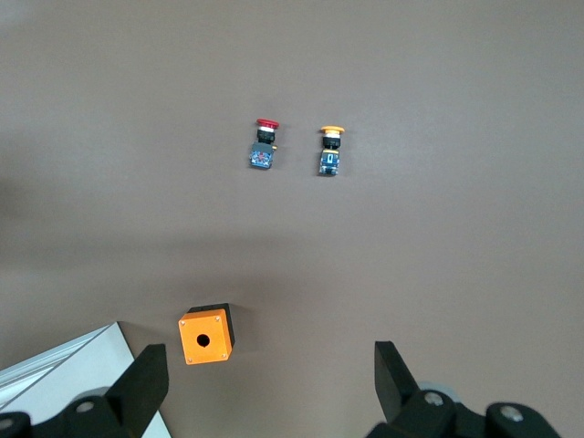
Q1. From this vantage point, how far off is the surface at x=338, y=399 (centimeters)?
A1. Roughly 65.0 cm.

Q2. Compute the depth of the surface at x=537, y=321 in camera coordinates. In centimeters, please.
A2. About 62.4 cm from the camera.

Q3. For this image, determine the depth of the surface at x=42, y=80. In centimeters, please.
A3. Close to 60.2 cm.

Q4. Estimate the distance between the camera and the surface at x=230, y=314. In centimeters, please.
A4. Close to 63.7 cm.

